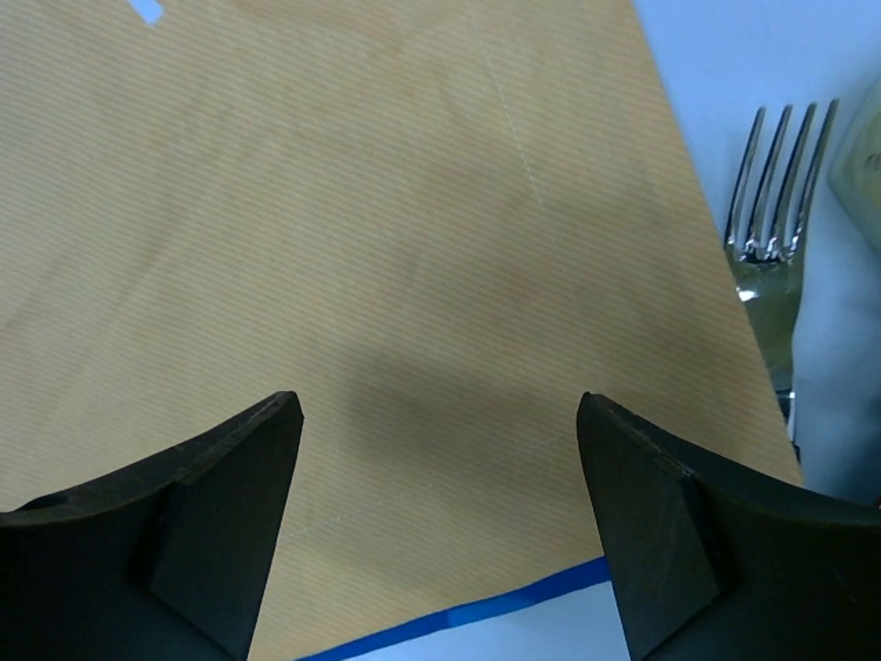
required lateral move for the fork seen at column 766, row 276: right
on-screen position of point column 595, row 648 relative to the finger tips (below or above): below
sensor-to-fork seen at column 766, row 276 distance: 17 cm
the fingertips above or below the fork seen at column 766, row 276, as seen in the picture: below
